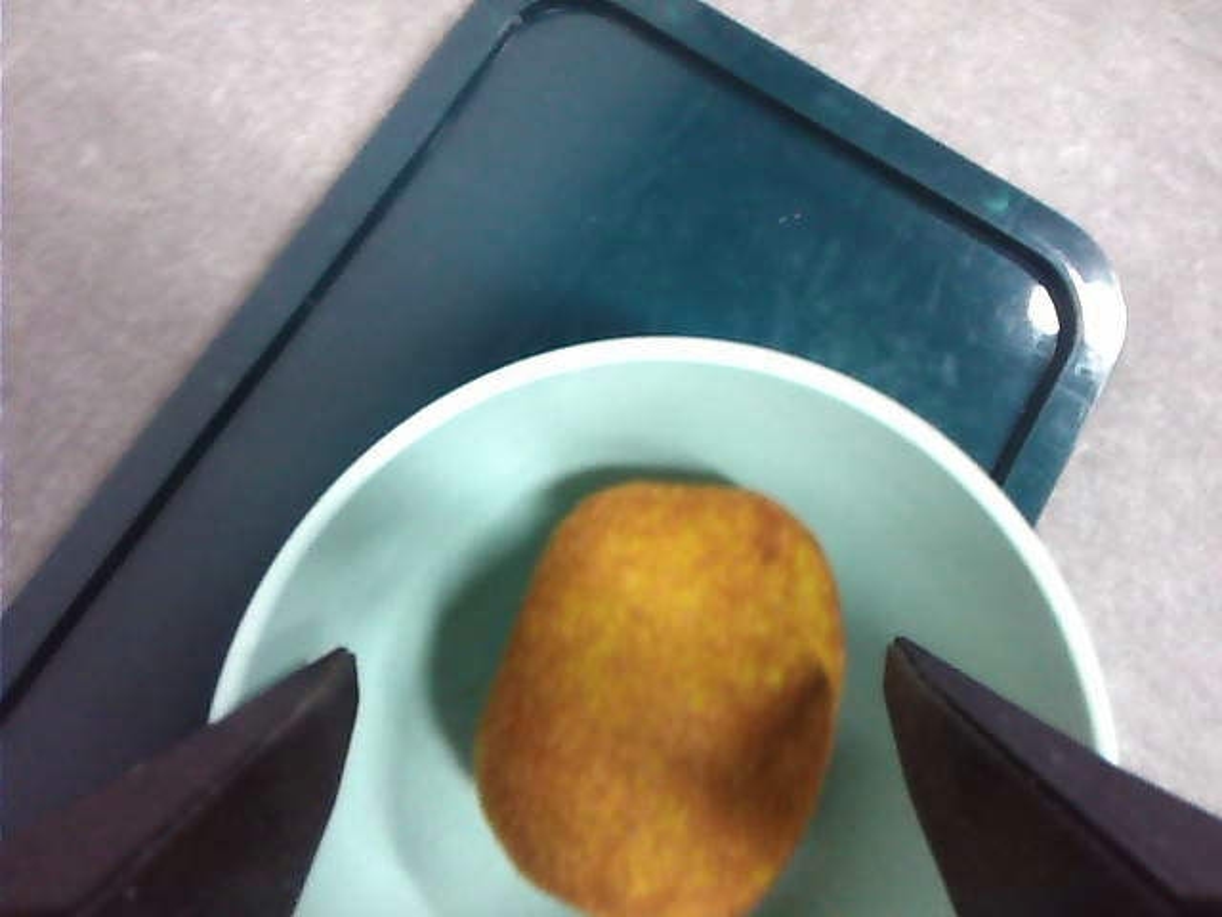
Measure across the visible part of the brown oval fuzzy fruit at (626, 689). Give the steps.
Actual span ~ 5.4 cm
Opposite edges: (504, 653), (832, 751)
Span in pixels = sqrt((832 - 504)**2 + (751 - 653)**2) = 342 px
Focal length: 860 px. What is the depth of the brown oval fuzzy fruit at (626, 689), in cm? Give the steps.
Distance = focal length * actual span / span in pixels = 860 * 5.4 / 342 = 13.6 cm
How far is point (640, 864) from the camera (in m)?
0.123
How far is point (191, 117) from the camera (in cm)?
19.6
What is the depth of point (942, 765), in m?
0.104
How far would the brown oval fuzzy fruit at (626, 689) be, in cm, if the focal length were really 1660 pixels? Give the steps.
Distance = focal length * actual span / span in pixels = 1660 * 5.4 / 342 = 26.2 cm
